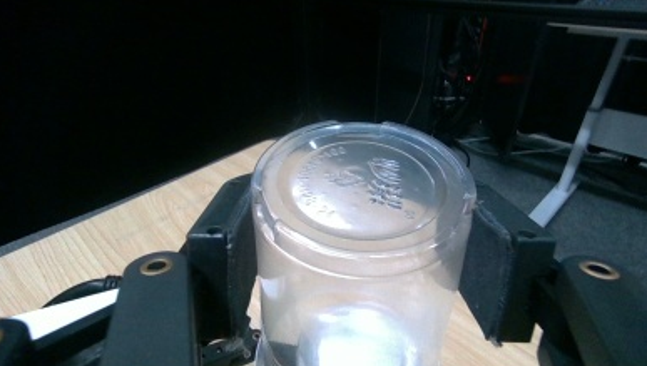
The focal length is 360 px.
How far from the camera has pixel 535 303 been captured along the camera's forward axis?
0.236 feet

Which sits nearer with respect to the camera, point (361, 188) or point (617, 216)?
point (361, 188)

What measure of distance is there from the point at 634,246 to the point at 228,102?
59.65 inches

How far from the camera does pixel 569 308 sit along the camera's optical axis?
6.2 centimetres

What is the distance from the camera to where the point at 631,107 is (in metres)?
1.47

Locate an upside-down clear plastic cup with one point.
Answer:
(363, 186)

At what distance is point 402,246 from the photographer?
7.0 cm

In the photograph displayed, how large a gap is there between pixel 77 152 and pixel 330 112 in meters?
1.04

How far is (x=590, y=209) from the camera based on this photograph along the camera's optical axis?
1.48m

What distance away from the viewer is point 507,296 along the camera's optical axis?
0.07 meters

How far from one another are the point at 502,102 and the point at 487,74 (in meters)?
0.26

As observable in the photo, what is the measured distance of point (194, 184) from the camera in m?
0.58

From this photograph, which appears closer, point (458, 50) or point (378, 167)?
point (378, 167)

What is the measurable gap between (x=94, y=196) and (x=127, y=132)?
0.20 meters

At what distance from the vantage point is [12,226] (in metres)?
0.85

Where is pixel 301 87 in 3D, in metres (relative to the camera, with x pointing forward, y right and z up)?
(1.494, -0.090, 0.392)

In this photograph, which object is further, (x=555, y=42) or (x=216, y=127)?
(x=555, y=42)

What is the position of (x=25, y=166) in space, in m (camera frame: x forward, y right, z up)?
(0.833, -0.701, 0.040)
